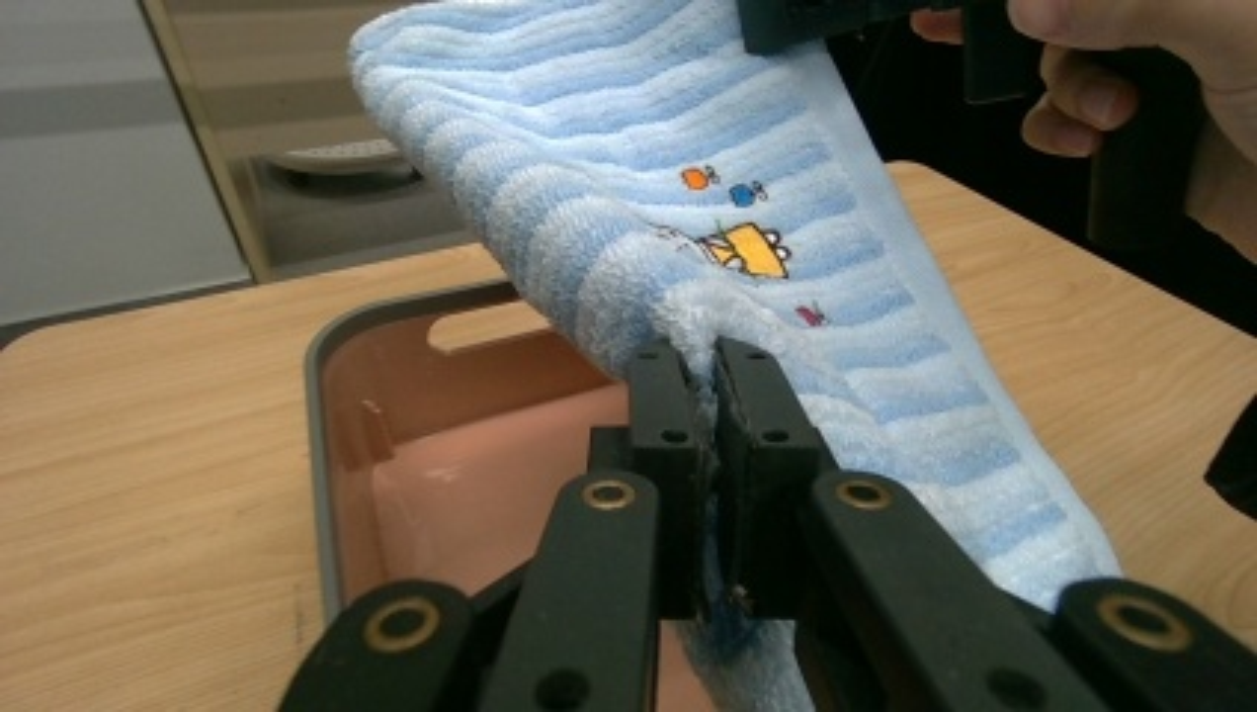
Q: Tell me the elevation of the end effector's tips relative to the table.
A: 19.7 cm.
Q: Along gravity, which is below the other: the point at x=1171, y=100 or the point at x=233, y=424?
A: The point at x=233, y=424.
